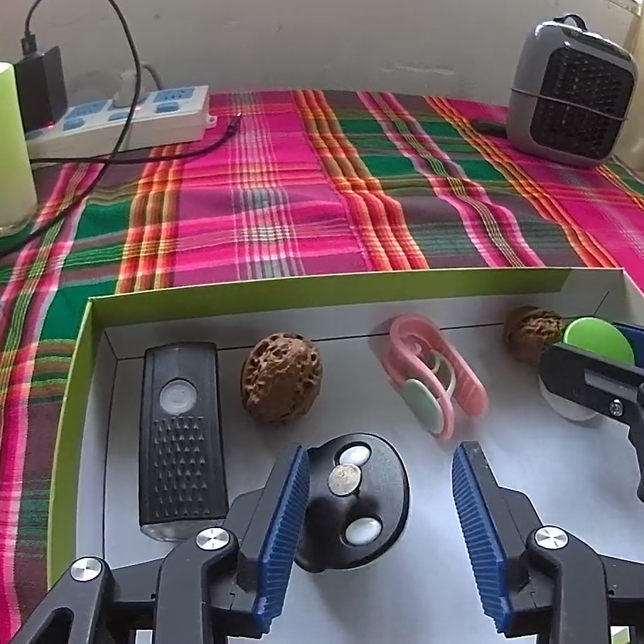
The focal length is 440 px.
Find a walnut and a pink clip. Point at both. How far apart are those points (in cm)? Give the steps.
Walnut: at (282, 377), depth ≈ 13.6 cm
Pink clip: at (431, 383), depth ≈ 15.4 cm
Gap across the image ≈ 4.9 cm
Depth gap = 15.4 - 13.6 = 1.8 cm
Total distance = sqrt(gap across the image^2 + depth gap^2) = sqrt(4.9^2 + 1.8^2) = 5.2 cm
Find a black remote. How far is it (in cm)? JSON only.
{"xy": [181, 429], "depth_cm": 12.2}
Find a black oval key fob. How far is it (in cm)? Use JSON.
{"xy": [355, 500], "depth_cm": 11.7}
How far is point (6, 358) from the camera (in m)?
0.146
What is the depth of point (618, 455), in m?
0.165
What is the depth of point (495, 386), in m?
0.179
